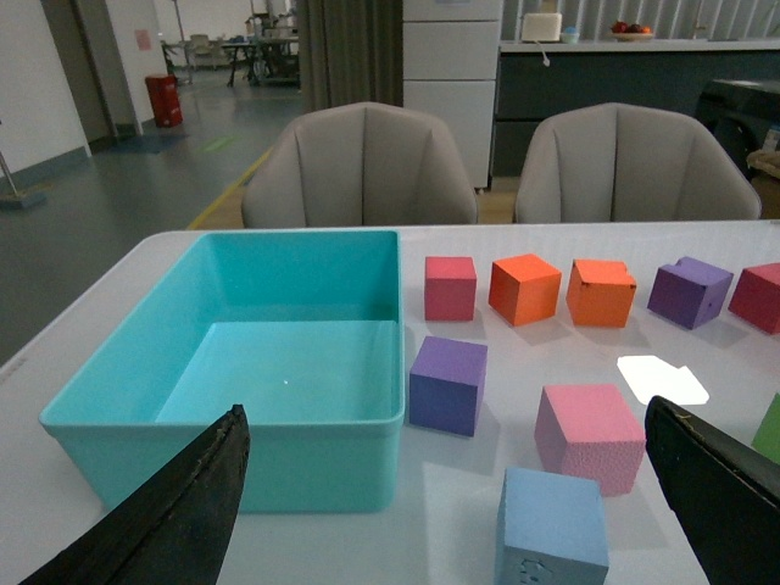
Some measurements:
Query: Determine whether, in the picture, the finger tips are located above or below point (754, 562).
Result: The finger tips appear above point (754, 562) in the picture.
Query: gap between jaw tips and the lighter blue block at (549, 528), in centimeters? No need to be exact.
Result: Looks like 23 cm.
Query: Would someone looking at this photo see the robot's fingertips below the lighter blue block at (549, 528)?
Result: No.
